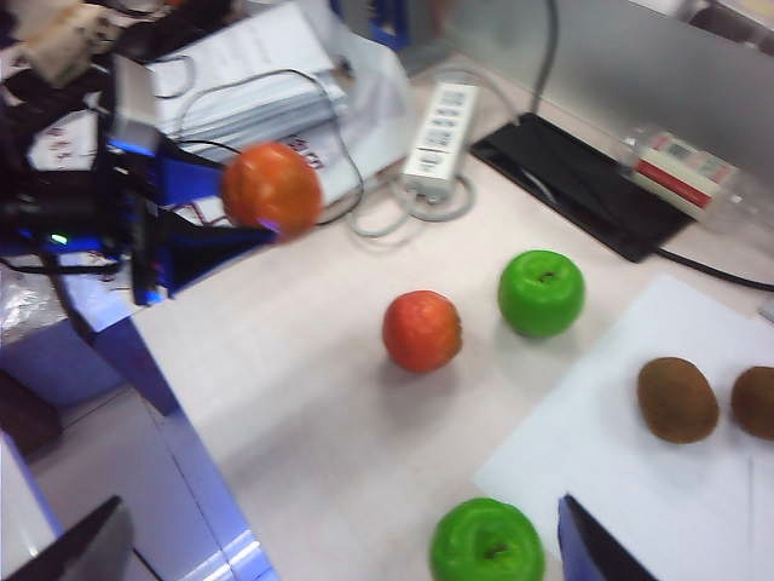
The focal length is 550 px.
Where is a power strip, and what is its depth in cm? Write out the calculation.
Location: (431, 168)
Endpoints: (418, 134), (465, 148)
Size in the image = √((465 − 418)² + (148 − 134)²) = 49 px
True size ≈ 6.1 cm
Depth = focal length × true size ÷ size in the image = 550 × 6.1 ÷ 49 = 68.5 cm
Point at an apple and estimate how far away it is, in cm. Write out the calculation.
Location: (541, 293)
Endpoints: (498, 292), (584, 292)
Size in the image = 584 − 498 = 86 px
True size ≈ 7.6 cm
Depth = focal length × true size ÷ size in the image = 550 × 7.6 ÷ 86 = 48.6 cm
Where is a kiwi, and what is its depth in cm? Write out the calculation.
Location: (679, 402)
Endpoints: (663, 359), (691, 441)
Size in the image = √((691 − 663)² + (441 − 359)²) = 87 px
True size ≈ 6.7 cm
Depth = focal length × true size ÷ size in the image = 550 × 6.7 ÷ 87 = 42.4 cm
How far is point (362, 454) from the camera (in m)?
0.487
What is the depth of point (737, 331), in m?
0.521
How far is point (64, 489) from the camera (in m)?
1.325
